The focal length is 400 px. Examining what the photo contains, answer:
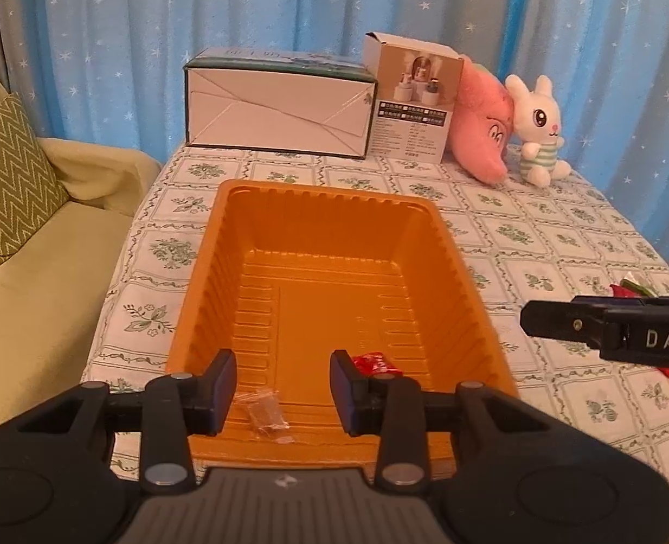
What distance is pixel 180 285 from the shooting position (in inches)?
13.64

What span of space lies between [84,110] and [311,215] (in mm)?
1022

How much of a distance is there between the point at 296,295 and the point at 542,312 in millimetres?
223

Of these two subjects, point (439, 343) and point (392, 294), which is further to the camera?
point (392, 294)

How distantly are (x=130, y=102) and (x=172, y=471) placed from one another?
1.18 meters

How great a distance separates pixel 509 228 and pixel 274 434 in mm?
420

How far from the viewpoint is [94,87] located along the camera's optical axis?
0.93m

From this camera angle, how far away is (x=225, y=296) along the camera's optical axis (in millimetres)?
312

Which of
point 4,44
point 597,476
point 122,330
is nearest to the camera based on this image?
point 597,476

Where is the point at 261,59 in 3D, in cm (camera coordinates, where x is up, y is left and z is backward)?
(32.8, 10.6, -55.4)

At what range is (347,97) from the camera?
544 millimetres

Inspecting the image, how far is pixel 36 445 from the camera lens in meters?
0.06

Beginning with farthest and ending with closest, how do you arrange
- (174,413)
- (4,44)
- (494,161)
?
(4,44)
(494,161)
(174,413)

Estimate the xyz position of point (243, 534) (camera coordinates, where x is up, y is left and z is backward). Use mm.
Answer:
(-37, 12, -47)

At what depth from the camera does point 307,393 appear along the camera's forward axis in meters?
0.29

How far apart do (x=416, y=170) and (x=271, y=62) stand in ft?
0.91

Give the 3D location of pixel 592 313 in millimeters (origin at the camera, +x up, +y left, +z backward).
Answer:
(-20, -121, -160)

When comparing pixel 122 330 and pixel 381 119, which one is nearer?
pixel 122 330

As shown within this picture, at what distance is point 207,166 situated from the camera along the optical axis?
52.0 centimetres

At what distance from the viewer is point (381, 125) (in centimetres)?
59.8

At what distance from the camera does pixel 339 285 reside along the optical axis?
0.39 meters

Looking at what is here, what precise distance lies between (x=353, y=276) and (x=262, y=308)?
0.328 ft

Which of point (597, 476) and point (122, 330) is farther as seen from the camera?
point (122, 330)
